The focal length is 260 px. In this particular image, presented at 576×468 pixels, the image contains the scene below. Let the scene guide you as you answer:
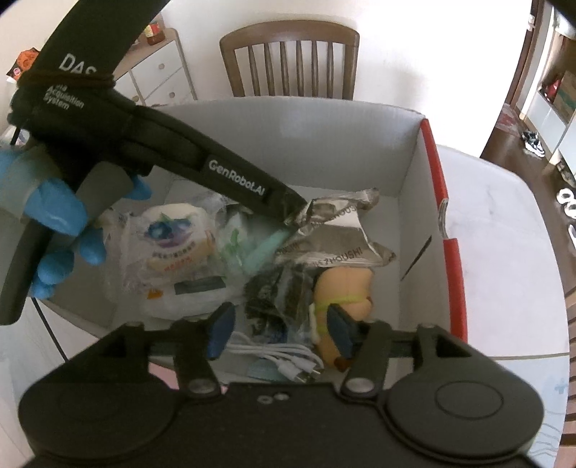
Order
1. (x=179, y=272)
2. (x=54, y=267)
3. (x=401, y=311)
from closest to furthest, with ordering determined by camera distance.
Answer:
(x=54, y=267)
(x=179, y=272)
(x=401, y=311)

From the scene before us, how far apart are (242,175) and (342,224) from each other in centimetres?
10.8

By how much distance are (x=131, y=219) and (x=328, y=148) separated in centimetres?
18.3

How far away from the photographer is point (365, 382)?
57 mm

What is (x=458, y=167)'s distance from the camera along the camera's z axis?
0.295 m

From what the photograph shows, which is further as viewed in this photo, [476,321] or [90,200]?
[476,321]

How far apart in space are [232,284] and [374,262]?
0.388ft

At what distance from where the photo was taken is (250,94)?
2.888 ft

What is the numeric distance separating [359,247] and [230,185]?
120 millimetres

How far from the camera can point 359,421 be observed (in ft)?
0.148

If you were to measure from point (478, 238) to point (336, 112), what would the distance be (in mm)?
207

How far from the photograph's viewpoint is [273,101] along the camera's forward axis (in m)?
0.207

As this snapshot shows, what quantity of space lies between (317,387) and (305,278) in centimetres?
13.7

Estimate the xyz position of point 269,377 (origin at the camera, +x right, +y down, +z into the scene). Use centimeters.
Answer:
(-0.9, 10.0, 18.7)

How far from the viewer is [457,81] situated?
0.678 m

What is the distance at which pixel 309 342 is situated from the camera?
187mm

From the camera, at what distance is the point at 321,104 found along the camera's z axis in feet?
0.658

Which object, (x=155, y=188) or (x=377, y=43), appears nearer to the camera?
(x=155, y=188)

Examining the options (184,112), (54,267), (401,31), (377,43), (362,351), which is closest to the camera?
(362,351)

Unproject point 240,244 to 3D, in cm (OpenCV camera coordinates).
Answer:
(-3.3, -0.2, 21.4)

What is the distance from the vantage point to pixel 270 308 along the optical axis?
0.586ft

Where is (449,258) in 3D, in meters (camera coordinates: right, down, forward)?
(0.093, 0.006, 0.126)

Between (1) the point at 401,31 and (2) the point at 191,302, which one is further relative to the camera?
(1) the point at 401,31
